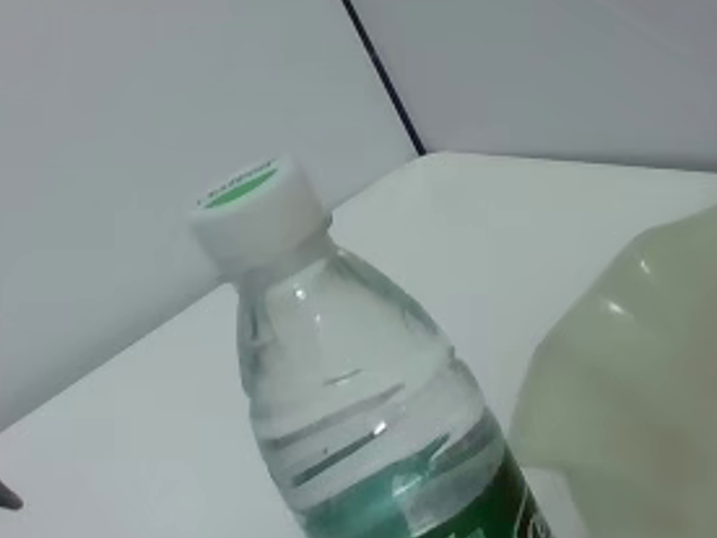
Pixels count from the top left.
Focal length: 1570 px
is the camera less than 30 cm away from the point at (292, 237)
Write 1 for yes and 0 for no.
0

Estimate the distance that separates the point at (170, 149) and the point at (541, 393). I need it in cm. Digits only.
46.5

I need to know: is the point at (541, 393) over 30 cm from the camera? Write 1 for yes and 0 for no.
1

